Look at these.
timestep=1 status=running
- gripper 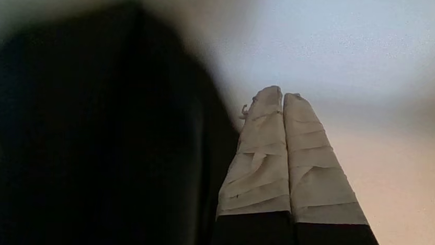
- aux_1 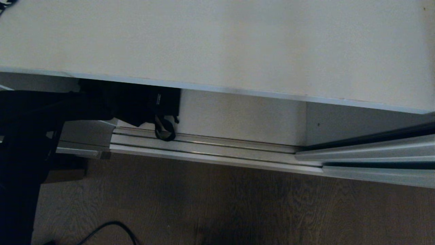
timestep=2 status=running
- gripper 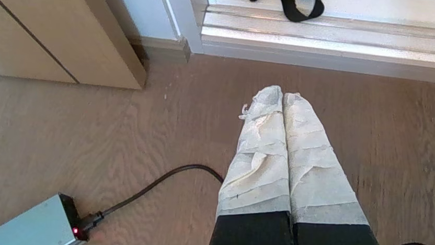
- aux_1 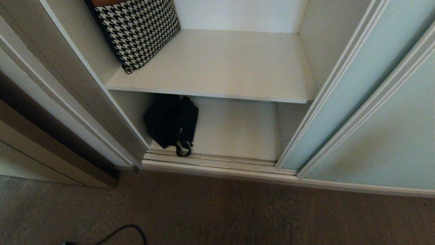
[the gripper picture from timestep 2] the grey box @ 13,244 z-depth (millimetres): 681
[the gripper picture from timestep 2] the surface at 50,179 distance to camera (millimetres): 779
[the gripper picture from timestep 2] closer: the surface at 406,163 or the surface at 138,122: surface at 406,163
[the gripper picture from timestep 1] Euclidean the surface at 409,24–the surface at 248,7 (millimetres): 200
